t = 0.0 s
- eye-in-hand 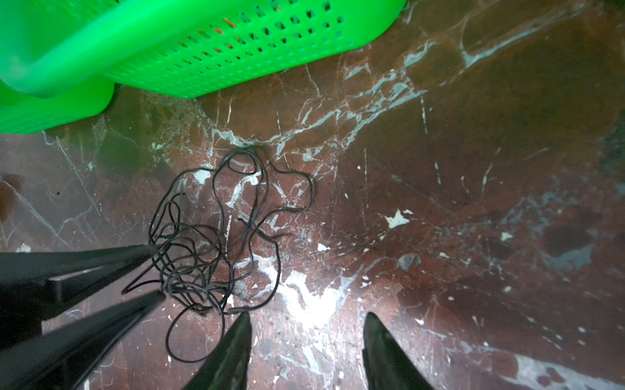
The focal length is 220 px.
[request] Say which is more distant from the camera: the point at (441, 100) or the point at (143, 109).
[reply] The point at (143, 109).
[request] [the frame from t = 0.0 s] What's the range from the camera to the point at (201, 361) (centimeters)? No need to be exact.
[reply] 18 centimeters.
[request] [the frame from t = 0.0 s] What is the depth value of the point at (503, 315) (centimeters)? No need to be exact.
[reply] 11 centimeters.
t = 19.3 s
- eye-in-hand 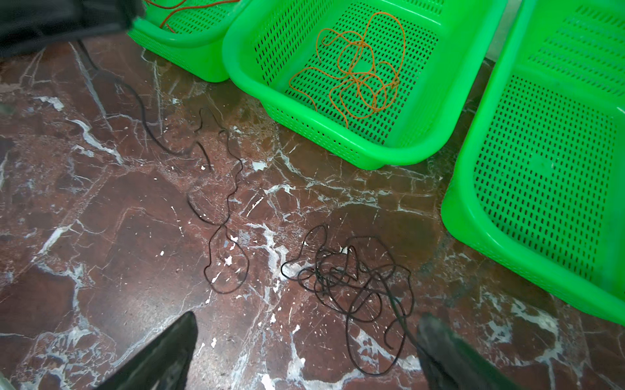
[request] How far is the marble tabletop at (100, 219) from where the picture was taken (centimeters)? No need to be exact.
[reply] 28 centimeters.
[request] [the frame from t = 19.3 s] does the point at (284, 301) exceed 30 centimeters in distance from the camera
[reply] No.
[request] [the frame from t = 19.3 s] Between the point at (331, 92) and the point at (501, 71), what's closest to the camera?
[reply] The point at (501, 71).
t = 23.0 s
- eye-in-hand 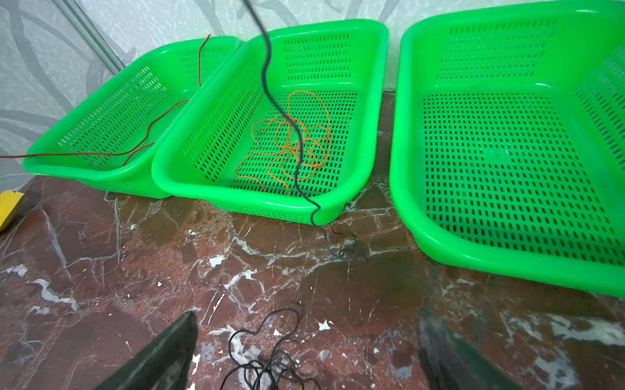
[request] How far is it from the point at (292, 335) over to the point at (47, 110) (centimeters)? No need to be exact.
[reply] 77 centimeters.
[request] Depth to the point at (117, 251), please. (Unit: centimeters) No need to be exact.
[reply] 33 centimeters.
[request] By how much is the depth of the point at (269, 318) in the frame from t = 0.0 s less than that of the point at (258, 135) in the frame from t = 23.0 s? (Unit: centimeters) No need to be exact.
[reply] 25 centimeters.
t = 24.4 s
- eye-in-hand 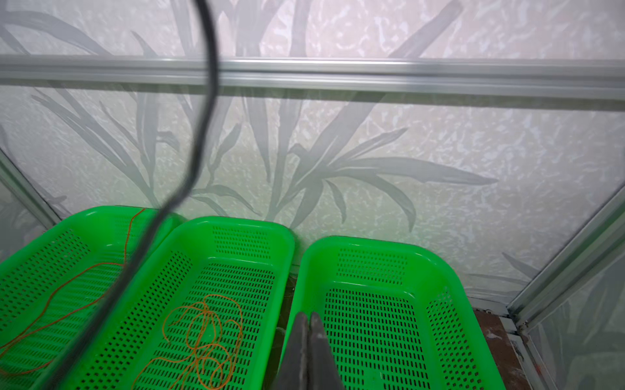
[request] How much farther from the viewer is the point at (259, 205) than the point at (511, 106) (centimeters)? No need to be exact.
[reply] 19 centimeters.
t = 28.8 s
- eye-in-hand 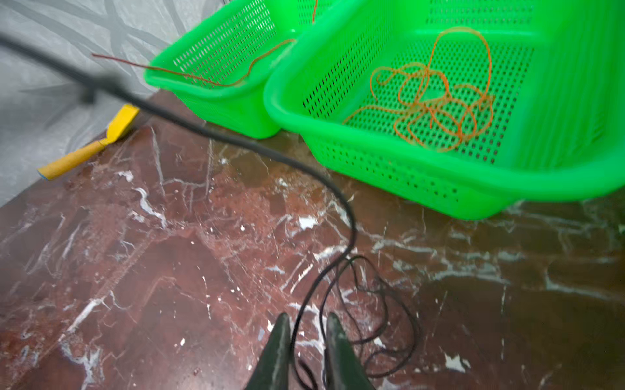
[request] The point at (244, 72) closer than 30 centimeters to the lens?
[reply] No.
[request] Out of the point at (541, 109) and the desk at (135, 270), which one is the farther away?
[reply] The desk at (135, 270).
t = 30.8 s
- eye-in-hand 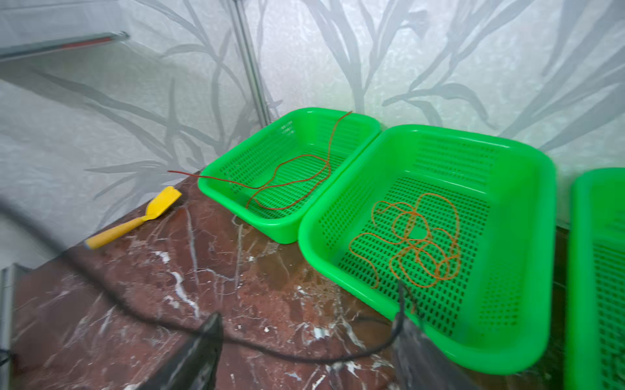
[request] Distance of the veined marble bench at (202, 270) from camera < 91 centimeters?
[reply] Yes.
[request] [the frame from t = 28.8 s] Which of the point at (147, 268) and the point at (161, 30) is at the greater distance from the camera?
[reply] The point at (161, 30).
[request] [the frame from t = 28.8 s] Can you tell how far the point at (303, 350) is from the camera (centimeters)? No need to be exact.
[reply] 18 centimeters.
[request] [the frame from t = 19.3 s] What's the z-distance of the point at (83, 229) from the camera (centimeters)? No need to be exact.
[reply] 28 centimeters.
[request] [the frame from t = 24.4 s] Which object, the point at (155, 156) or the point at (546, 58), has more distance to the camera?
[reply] The point at (155, 156).
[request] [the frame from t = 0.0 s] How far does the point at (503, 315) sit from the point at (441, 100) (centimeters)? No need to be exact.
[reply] 11 centimeters.
